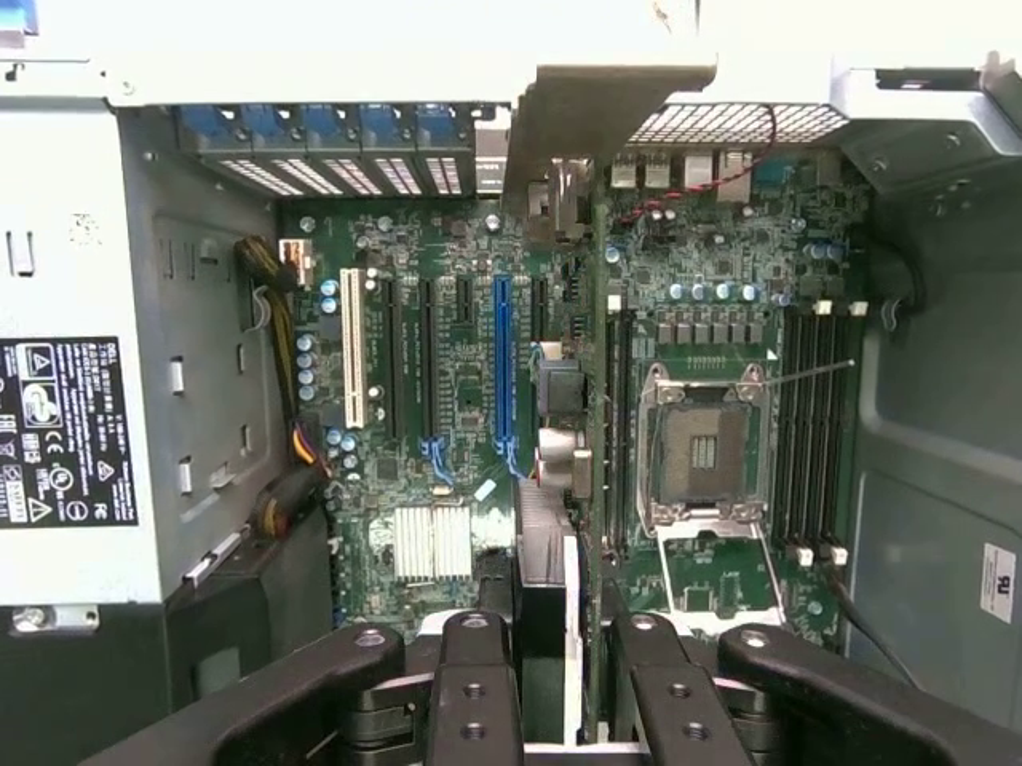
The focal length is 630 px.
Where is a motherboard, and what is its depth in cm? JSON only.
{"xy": [476, 343], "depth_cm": 35.2}
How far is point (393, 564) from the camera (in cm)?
36.6
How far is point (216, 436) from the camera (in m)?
0.27
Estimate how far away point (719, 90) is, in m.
0.20
